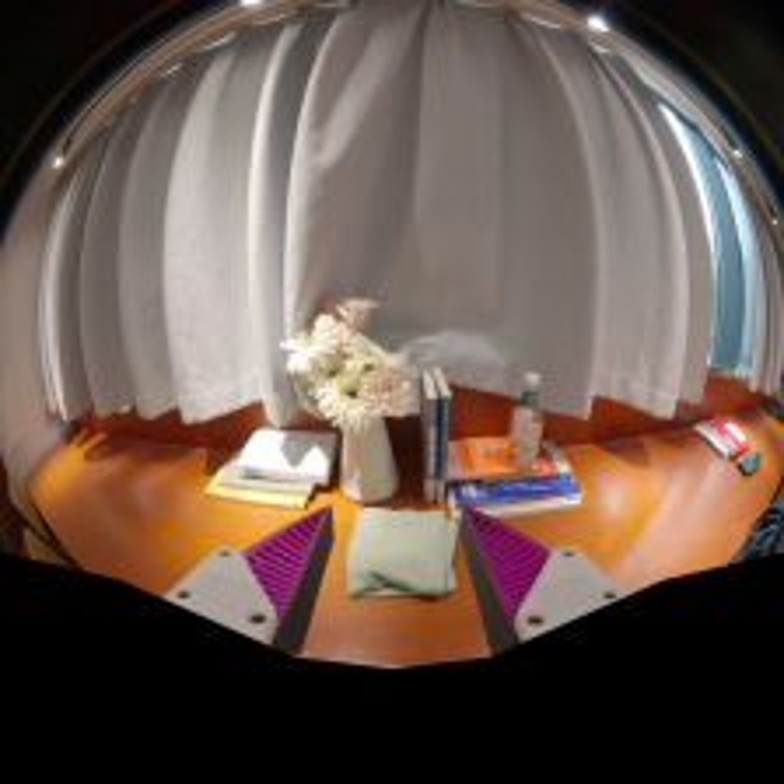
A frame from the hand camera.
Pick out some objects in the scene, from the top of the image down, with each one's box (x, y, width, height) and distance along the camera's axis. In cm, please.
1. flower bouquet: [284, 298, 126, 206], 49.8 cm
2. upright book: [420, 371, 18, 133], 55.2 cm
3. clear glass bottle: [511, 374, 31, 92], 56.6 cm
4. white vase: [340, 416, 59, 88], 59.6 cm
5. white book: [234, 427, 102, 59], 67.1 cm
6. orange book: [448, 438, 122, 45], 65.9 cm
7. white book: [217, 458, 98, 36], 66.0 cm
8. yellow book: [206, 466, 106, 42], 61.2 cm
9. blue book: [452, 476, 129, 32], 57.4 cm
10. white book: [476, 494, 105, 24], 54.6 cm
11. folded green cloth: [346, 508, 112, 87], 48.2 cm

